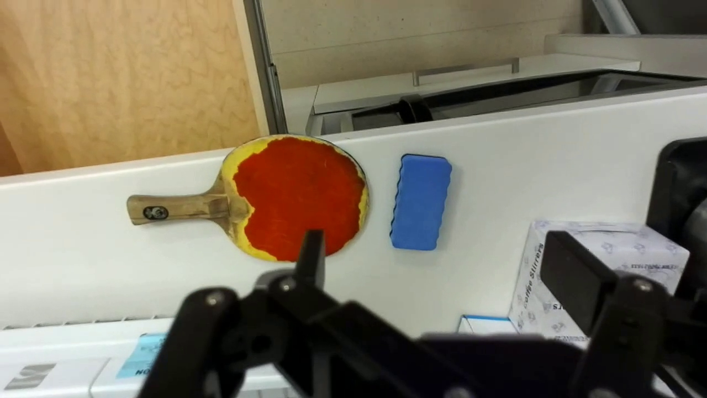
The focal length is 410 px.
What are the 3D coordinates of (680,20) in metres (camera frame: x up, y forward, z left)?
(0.428, 0.964, -0.769)

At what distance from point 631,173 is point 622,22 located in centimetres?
84.2

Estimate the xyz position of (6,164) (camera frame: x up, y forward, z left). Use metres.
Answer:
(0.049, 0.542, 0.467)

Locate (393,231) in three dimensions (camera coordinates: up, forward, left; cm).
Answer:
(-3.5, 46.3, -4.2)

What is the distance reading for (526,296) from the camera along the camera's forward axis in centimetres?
50.3

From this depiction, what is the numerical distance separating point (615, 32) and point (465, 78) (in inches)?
21.95

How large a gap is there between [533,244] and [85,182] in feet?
1.63

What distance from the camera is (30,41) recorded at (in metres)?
0.50

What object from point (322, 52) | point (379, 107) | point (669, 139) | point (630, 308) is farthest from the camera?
point (322, 52)

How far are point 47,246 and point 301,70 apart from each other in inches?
35.07

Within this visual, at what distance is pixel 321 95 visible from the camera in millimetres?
909

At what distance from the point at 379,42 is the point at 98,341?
40.57 inches

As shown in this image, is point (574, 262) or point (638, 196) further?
point (638, 196)

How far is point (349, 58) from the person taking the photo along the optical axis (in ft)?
3.93

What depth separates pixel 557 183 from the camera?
46.6 centimetres

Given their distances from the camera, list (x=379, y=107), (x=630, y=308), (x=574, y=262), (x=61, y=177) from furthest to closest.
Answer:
(x=379, y=107) → (x=61, y=177) → (x=574, y=262) → (x=630, y=308)

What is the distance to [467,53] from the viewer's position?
4.003ft

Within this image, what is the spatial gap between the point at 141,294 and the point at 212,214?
164mm

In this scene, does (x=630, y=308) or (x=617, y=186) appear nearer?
(x=630, y=308)

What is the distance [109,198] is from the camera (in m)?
0.43

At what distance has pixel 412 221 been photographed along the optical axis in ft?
1.50

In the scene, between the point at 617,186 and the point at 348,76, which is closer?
the point at 617,186

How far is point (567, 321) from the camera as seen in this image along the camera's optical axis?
1.542ft
